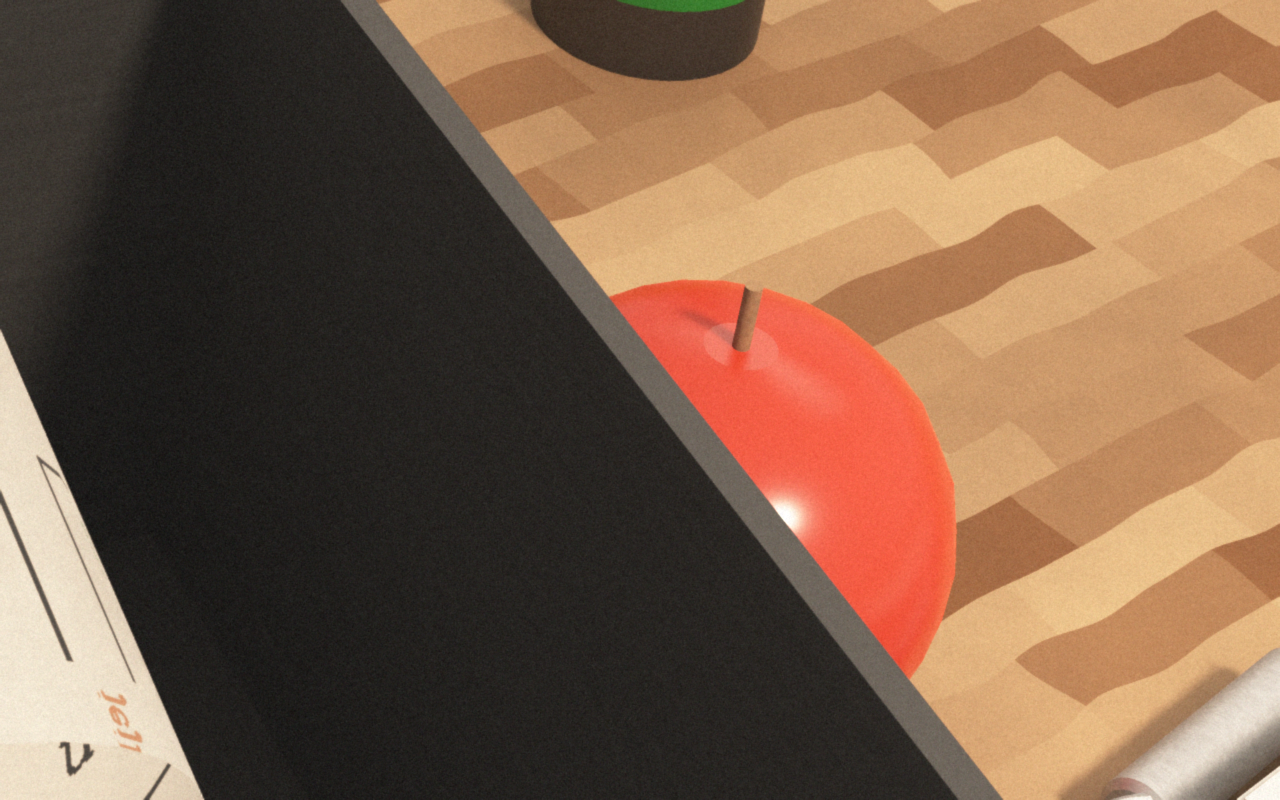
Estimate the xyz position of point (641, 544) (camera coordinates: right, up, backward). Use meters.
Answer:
(0.000, -0.016, -0.382)

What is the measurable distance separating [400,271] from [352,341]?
20 millimetres

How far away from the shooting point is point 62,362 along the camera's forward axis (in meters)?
0.493

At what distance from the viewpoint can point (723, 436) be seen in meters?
0.464

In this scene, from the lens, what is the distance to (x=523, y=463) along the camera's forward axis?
0.404 meters

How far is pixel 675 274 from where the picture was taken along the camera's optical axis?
598 millimetres

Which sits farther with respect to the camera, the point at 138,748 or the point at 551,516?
the point at 551,516

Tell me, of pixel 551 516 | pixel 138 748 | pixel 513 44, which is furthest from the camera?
pixel 513 44

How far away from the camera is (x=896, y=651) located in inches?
18.73

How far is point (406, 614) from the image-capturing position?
442 mm

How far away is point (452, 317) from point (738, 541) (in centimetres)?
6.5

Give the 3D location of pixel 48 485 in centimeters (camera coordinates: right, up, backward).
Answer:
(-5.1, -0.7, -30.6)

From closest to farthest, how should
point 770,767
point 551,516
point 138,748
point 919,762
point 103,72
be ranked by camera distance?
point 138,748 → point 919,762 → point 770,767 → point 551,516 → point 103,72

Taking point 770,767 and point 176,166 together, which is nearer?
point 770,767

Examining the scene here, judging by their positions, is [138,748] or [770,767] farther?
[770,767]

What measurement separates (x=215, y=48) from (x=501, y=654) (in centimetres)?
9.6

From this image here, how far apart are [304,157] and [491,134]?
0.588ft

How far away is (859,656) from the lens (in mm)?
347

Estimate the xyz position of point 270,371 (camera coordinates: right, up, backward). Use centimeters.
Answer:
(-4.9, 0.4, -46.7)

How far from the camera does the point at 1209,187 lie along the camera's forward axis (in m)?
0.644

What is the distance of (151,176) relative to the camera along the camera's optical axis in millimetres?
479

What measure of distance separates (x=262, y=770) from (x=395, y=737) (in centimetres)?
4.1
